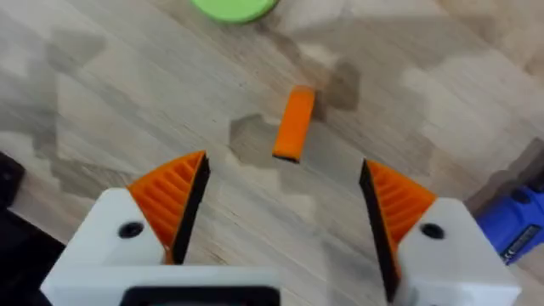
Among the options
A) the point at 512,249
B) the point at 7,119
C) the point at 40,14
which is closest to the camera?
the point at 512,249

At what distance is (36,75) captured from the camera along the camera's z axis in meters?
0.318

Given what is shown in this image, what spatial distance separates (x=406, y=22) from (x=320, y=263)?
0.252 m

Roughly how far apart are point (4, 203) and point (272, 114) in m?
0.323

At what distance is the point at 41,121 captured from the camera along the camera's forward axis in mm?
331

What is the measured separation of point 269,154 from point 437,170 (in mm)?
160

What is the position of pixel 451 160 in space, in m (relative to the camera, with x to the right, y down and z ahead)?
(0.164, 0.011, 0.289)

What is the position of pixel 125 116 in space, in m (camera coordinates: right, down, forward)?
(-0.154, -0.032, 0.318)

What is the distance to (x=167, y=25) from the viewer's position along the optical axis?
0.289 m

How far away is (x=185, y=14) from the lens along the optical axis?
284 millimetres

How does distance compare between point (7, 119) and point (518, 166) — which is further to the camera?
point (7, 119)

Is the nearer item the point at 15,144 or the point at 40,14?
the point at 40,14

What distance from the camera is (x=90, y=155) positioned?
0.335 m

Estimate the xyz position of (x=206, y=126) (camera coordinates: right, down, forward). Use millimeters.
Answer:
(-69, -22, 310)

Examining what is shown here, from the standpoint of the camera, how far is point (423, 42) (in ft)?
0.871

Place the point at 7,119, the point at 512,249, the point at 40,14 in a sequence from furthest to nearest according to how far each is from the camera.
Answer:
the point at 7,119, the point at 40,14, the point at 512,249

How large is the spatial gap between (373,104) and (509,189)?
15.1 cm

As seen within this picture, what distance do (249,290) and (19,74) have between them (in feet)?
1.161

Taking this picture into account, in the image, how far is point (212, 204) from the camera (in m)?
0.333

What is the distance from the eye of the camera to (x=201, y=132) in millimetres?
312

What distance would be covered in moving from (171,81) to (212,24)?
0.068 metres

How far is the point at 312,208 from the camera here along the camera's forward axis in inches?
12.61
